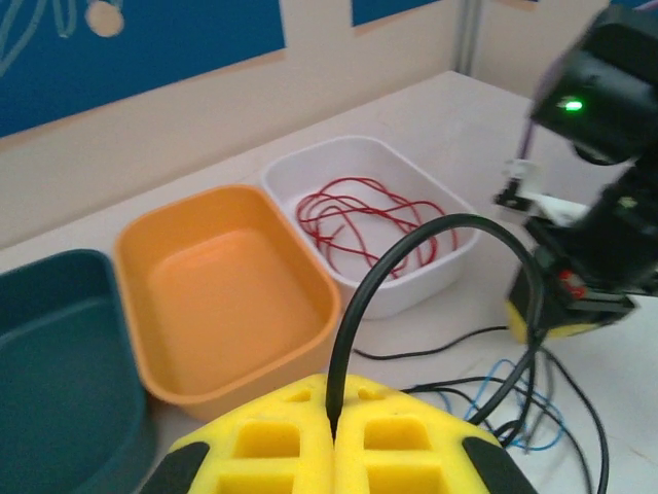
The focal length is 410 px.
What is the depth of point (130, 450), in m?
0.262
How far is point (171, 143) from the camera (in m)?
0.572
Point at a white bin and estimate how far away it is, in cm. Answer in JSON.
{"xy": [302, 172], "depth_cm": 51.4}
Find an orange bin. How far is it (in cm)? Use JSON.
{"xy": [231, 306], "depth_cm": 41.1}
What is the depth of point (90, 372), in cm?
36.9
